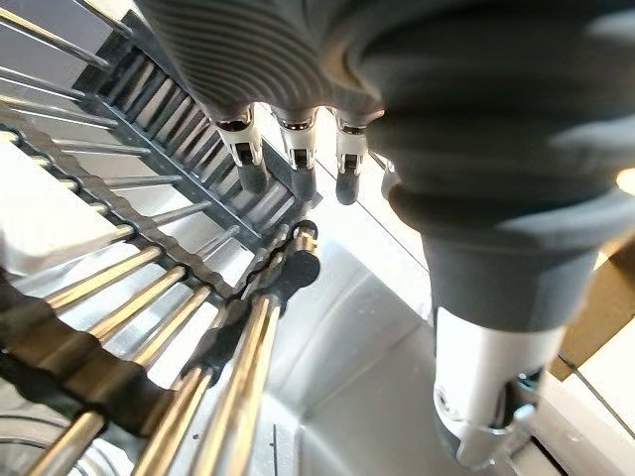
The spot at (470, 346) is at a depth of 3.0in.
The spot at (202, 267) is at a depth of 8.9in.
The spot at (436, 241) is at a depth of 2.6in.
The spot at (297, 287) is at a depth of 5.2in.
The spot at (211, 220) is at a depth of 14.9in.
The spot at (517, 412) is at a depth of 3.2in.
